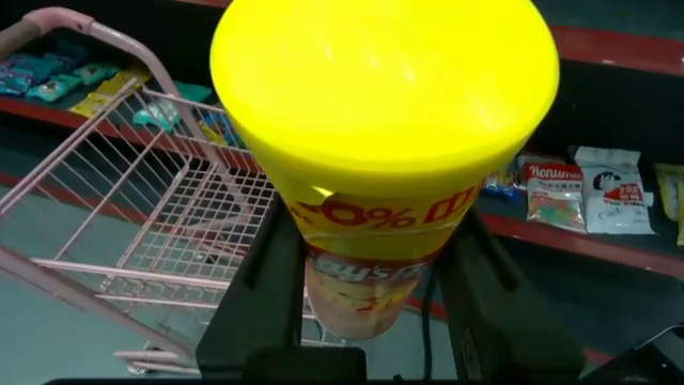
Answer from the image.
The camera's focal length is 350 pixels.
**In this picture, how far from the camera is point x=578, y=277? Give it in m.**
~1.111 m

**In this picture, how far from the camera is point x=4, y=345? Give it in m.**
~1.063 m

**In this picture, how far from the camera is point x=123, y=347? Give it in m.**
~1.052 m

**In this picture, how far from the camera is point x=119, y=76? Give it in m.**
~1.071 m

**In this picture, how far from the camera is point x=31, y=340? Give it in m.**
~1.069 m

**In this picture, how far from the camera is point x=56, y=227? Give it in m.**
~1.355 m

